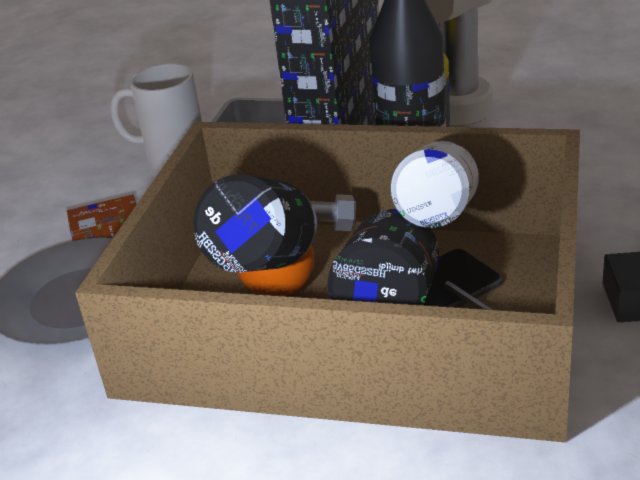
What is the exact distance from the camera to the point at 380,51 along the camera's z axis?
3.256 ft

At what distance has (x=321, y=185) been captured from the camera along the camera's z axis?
1042mm

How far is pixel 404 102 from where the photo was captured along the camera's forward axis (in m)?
1.01

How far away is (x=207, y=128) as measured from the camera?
1.03 m

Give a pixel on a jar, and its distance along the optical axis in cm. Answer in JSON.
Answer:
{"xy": [253, 223], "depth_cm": 80.7}

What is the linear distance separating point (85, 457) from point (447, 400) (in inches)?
12.05

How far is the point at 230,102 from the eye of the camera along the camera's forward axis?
1244 mm

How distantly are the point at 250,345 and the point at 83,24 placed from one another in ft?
3.38

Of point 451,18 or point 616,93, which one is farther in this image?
point 616,93

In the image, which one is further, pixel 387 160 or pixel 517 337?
pixel 387 160

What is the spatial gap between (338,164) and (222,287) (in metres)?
0.18

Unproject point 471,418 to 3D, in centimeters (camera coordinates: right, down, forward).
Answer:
(12.2, 14.4, 79.0)

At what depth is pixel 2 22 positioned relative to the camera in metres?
1.71

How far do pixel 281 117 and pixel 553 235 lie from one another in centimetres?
40.3

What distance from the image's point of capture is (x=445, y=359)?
2.493ft

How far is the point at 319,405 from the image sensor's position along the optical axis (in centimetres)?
82.1

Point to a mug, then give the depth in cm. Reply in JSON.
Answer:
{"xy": [160, 109], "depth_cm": 115.8}

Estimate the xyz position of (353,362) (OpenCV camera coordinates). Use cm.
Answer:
(2.7, 9.8, 78.4)
